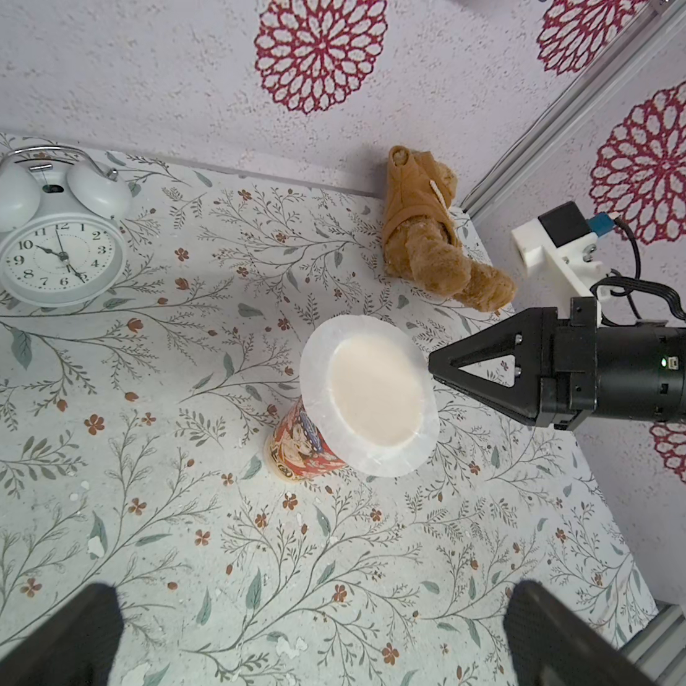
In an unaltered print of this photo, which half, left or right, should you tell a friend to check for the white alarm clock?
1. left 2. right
1.

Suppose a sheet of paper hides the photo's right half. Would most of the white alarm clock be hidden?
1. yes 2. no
2.

